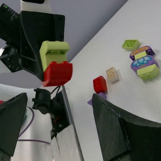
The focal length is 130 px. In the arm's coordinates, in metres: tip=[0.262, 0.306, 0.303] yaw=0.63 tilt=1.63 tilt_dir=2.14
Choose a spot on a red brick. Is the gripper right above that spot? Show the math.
Red brick: at (58, 73)
Going straight down, the gripper lands at: (157, 150)
Offset right in the picture ≈ 0.001 m
Offset up in the picture ≈ 0.032 m
Picture right, in the arm's axes = (cos(yaw), sin(yaw)) = (cos(0.63), sin(0.63)) = (0.808, 0.589)
Picture up, in the arm's axes = (-sin(yaw), cos(yaw)) = (-0.589, 0.808)
Move = offset right × picture right + offset up × picture up = 0.001 × (0.808, 0.589) + 0.032 × (-0.589, 0.808) = (-0.018, 0.026) m
Target = tip + move = (0.262, 0.306) + (-0.018, 0.026) = (0.244, 0.332) m
Length of the move = √((-0.018)² + 0.026²) = 0.032 m
Lined up (within 0.02 m)? 0.032 ≥ 0.02, so no
